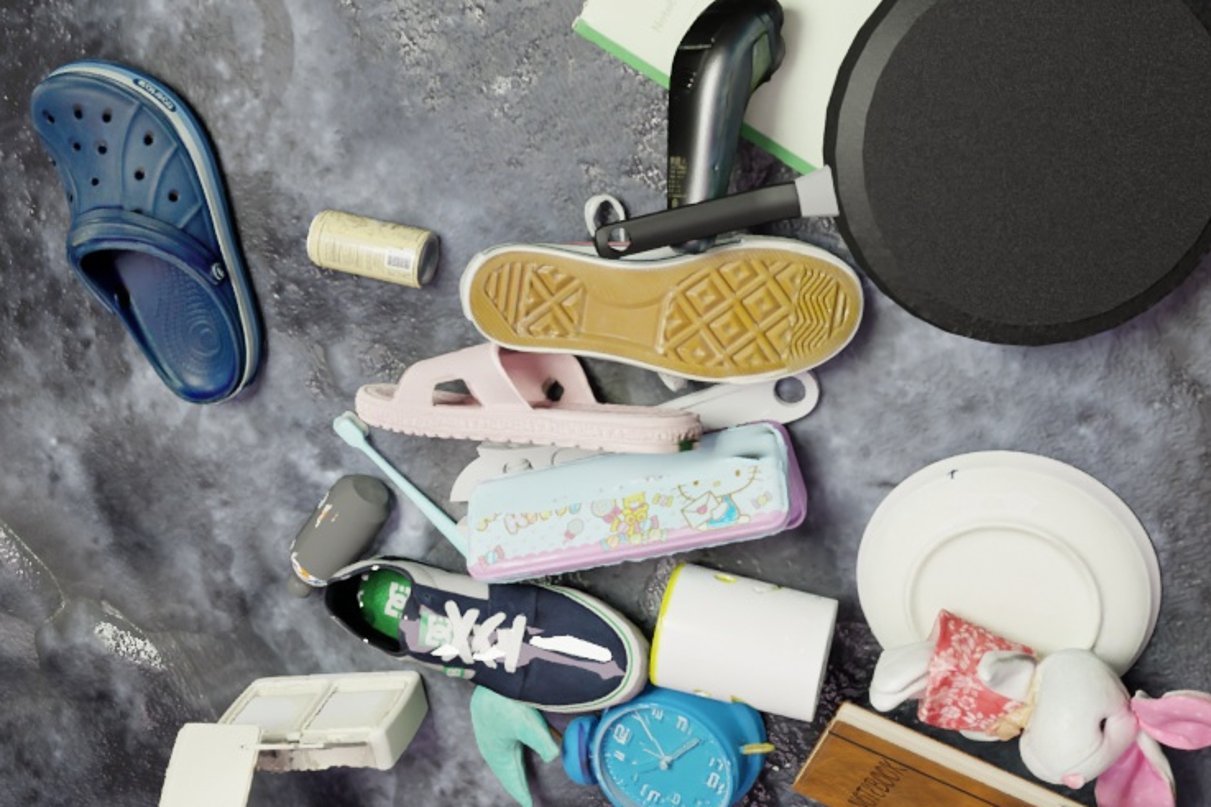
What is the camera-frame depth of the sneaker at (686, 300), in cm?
92.0
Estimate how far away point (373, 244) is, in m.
0.978
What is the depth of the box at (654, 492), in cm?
96.4
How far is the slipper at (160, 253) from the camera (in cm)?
102.4
